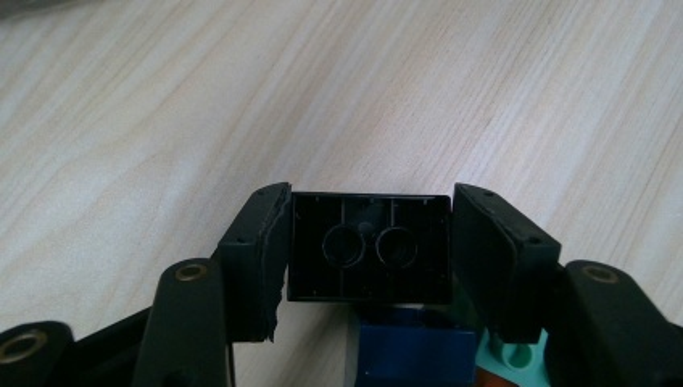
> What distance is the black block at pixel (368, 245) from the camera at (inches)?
3.7 in
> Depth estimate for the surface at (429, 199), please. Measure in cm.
9.7 cm
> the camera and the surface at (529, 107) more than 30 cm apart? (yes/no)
no
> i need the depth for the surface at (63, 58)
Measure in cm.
12.9 cm
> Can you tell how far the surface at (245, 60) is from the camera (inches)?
5.3 in
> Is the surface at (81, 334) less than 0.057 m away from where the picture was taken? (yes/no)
no
